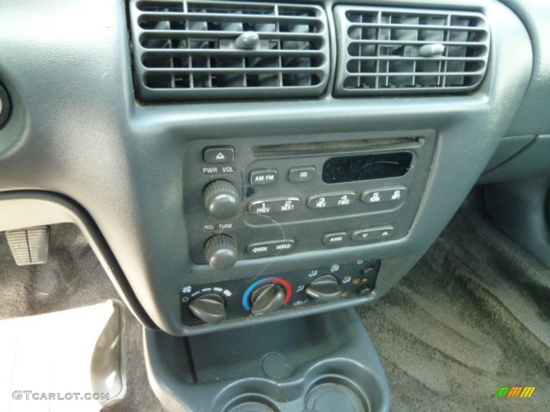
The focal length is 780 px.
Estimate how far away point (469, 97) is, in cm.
58.3
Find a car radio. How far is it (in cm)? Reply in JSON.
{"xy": [302, 193], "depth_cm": 57.4}
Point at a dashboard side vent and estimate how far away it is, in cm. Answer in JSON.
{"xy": [409, 50], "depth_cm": 55.3}
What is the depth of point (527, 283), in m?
0.892
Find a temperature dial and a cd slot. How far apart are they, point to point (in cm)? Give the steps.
Temperature dial: at (267, 299), depth ≈ 62.8 cm
Cd slot: at (336, 147), depth ≈ 56.4 cm
Offset across the image ≈ 12.7 cm
Depth offset = 62.8 − 56.4 = 6.4 cm
Straight-line distance = √(offset across the image² + depth offset²) = √(12.7² + 6.4²) = 14.2 cm
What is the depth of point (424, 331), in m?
0.898
